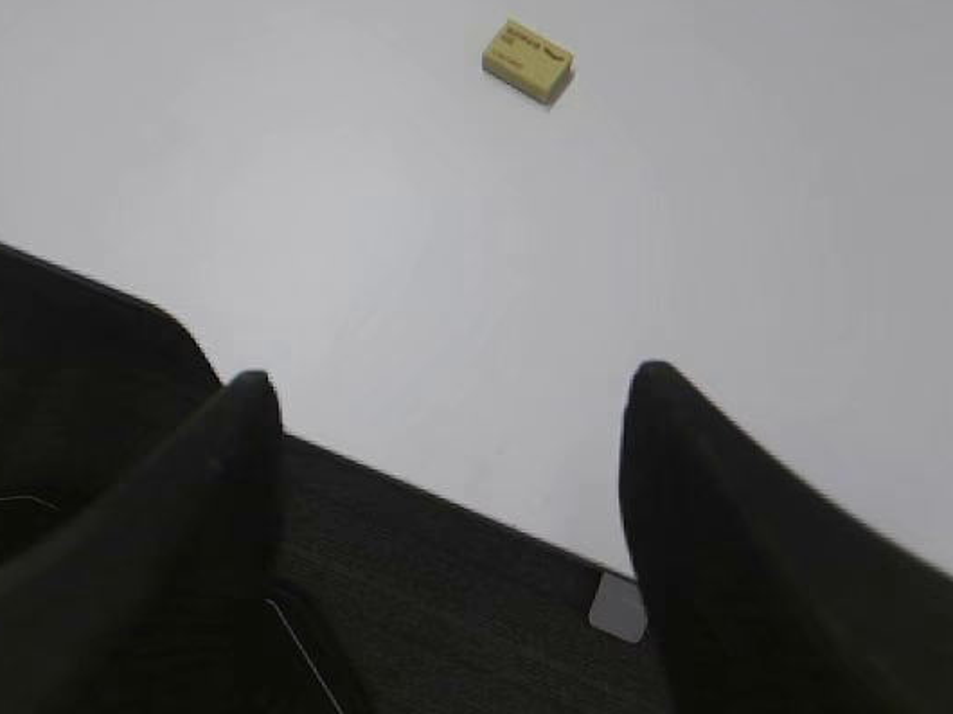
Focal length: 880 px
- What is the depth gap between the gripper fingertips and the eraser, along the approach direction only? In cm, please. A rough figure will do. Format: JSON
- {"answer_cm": 26}
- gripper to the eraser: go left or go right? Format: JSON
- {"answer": "right"}
